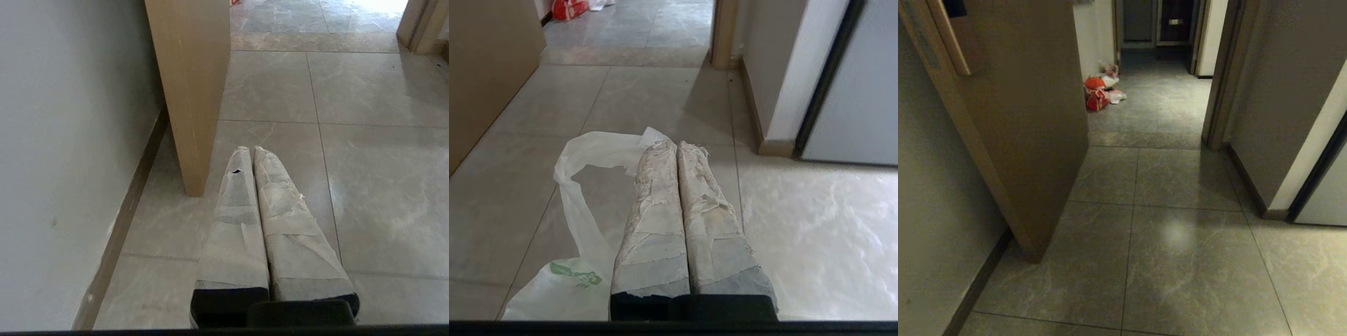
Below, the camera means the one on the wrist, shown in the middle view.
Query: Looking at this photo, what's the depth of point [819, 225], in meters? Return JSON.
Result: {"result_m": 0.919}
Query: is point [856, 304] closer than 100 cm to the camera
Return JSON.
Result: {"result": true}
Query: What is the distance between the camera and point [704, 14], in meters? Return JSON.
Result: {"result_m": 2.177}
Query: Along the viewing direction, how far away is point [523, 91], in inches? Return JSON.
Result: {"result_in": 55.8}
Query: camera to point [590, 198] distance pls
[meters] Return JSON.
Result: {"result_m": 0.955}
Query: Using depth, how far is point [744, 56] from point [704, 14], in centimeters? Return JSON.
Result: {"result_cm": 87.6}
